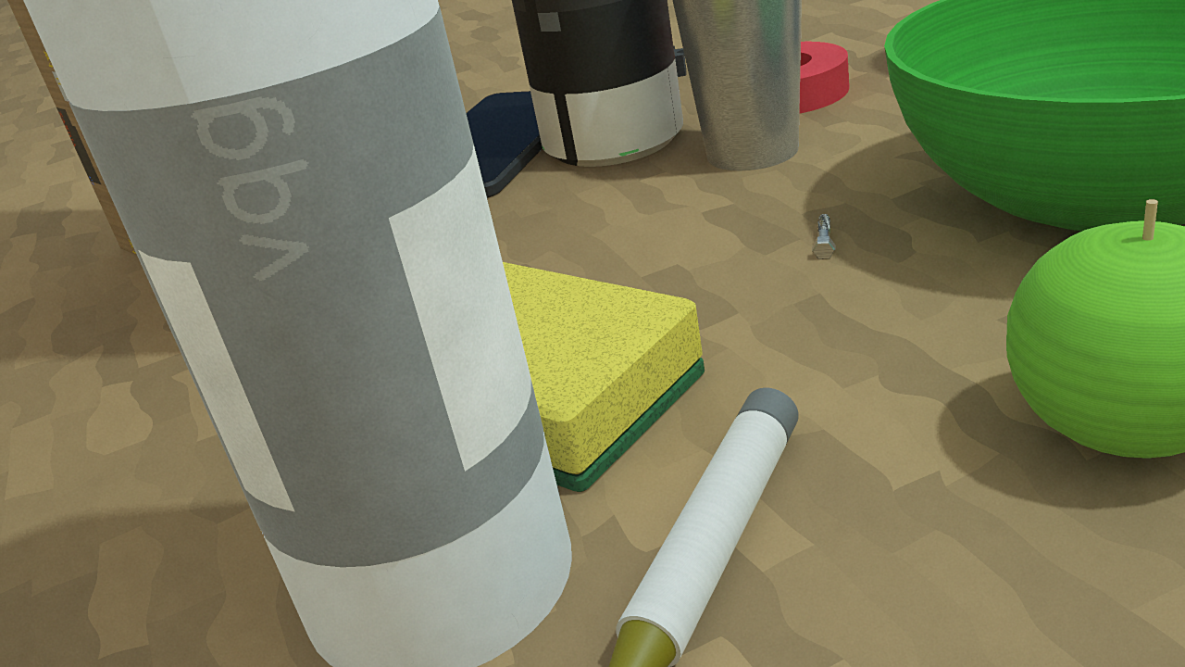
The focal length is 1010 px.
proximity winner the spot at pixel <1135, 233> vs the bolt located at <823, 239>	The spot at pixel <1135, 233>.
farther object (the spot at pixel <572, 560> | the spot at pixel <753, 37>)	The spot at pixel <753, 37>.
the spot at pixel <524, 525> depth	0.25 m.
